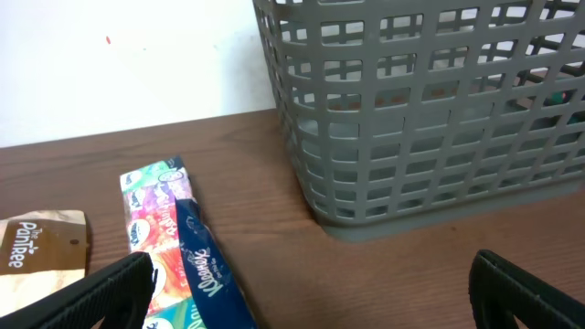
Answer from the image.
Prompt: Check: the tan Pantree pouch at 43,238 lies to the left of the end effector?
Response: Yes.

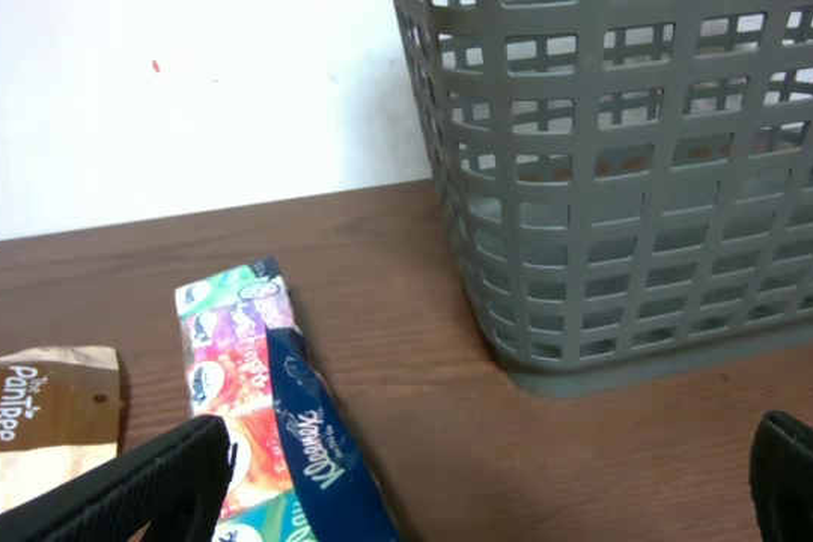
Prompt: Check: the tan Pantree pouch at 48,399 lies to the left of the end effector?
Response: Yes.

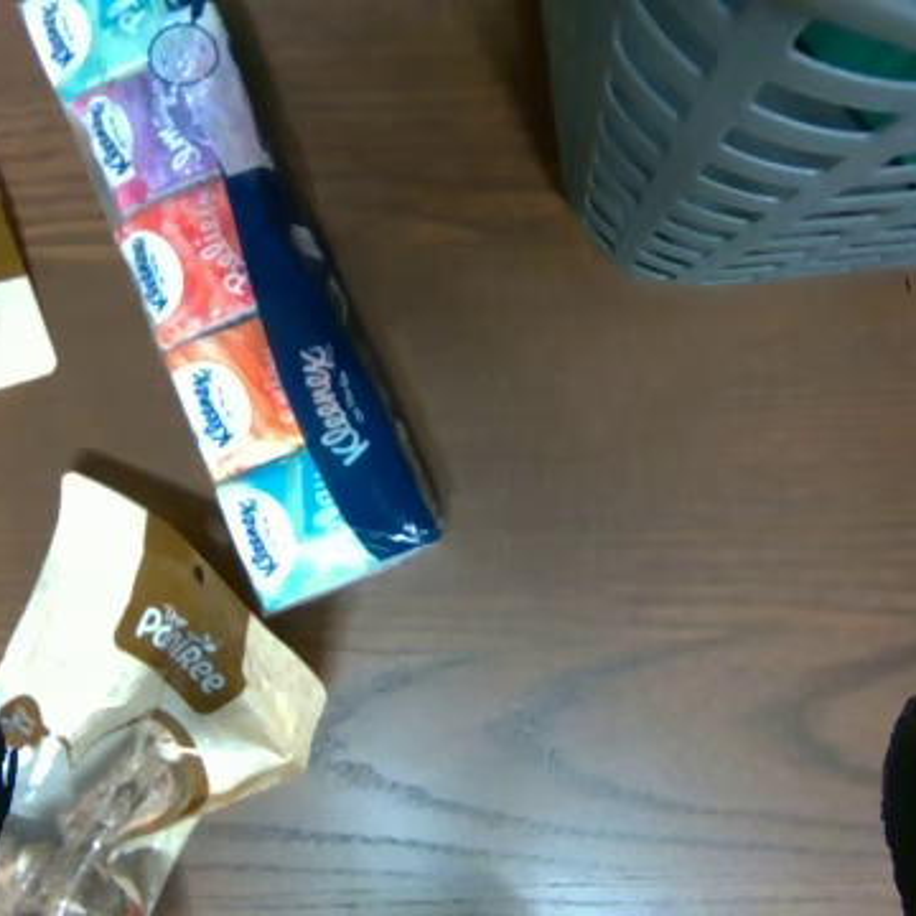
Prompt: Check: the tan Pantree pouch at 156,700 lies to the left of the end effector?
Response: Yes.

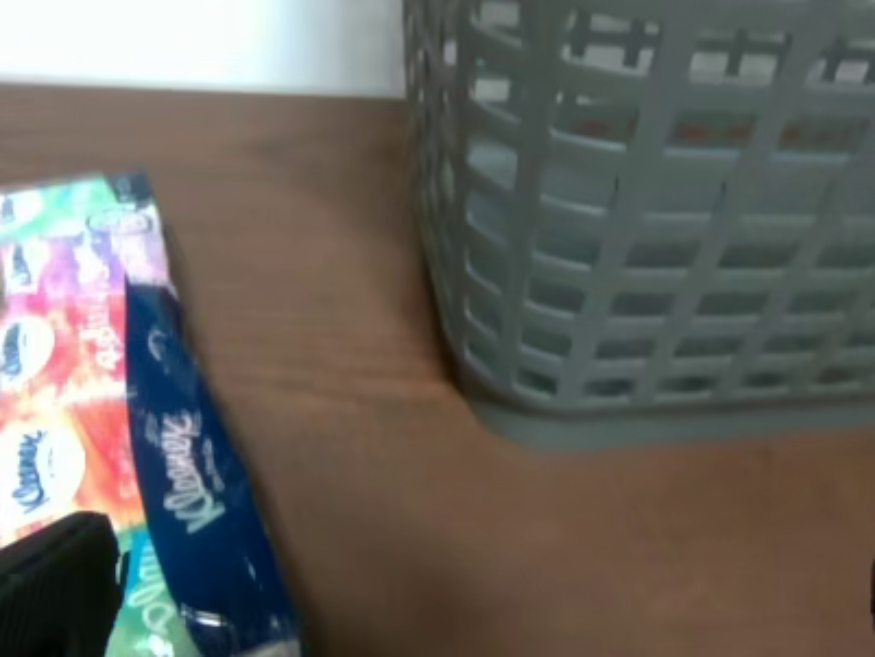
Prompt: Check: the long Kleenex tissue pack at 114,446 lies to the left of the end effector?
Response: Yes.

